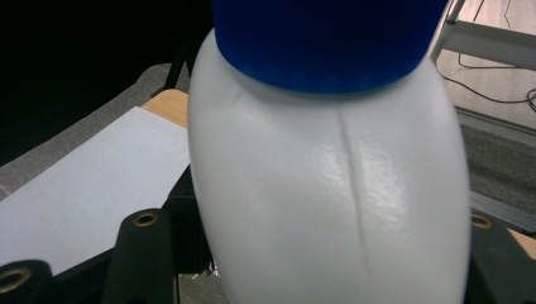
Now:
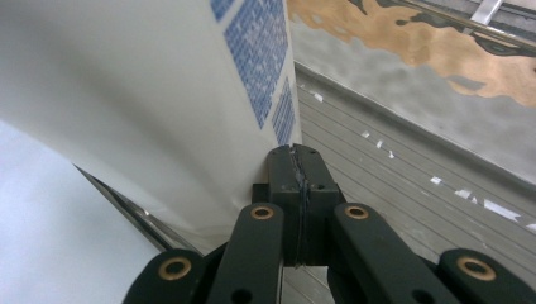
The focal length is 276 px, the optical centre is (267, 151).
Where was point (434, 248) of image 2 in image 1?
out of view
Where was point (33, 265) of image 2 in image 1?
out of view
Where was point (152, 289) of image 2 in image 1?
on the gripper
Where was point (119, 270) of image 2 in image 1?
out of view
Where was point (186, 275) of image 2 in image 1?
on the gripper
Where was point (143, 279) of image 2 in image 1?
on the gripper
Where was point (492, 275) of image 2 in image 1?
on the gripper
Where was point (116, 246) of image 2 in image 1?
out of view
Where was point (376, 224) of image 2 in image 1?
on the gripper
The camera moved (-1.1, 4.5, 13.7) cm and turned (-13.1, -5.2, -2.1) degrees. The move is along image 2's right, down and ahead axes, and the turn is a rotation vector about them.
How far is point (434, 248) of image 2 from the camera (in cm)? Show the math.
Same point in image 1: out of view, so can't triangulate
Estimated depth ~ 14.8 cm
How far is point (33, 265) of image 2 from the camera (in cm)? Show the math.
Same point in image 1: out of view, so can't triangulate
Estimated depth ~ 16.1 cm
